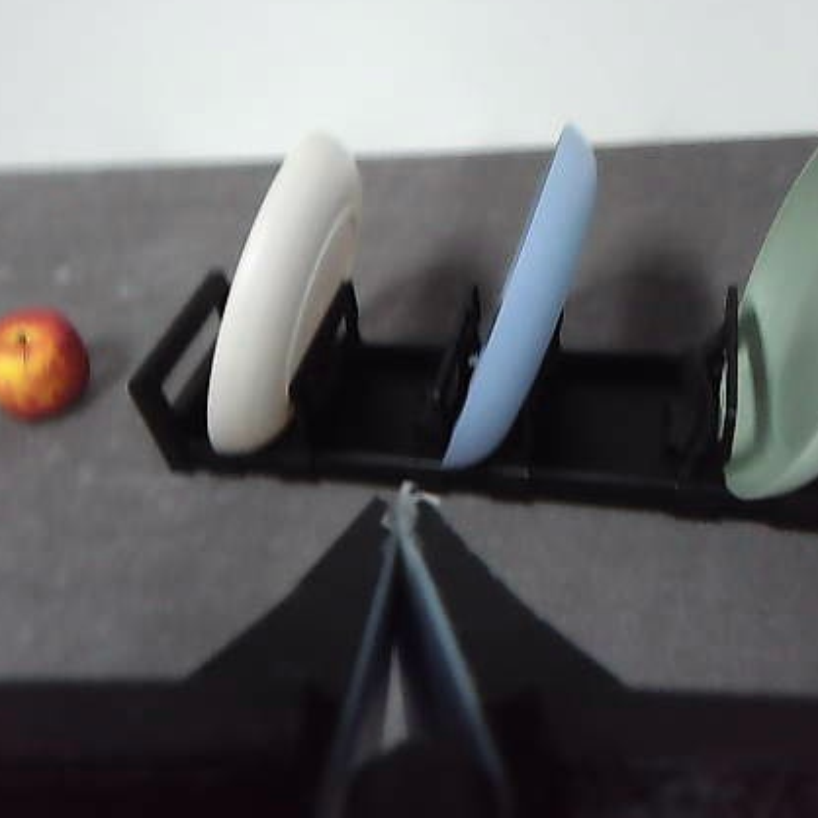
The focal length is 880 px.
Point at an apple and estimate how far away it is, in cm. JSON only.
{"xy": [30, 357], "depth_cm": 58.7}
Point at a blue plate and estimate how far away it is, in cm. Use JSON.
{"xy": [543, 269], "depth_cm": 38.4}
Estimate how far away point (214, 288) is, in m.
0.59
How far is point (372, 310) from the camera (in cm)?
65.9
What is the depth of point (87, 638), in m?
0.48
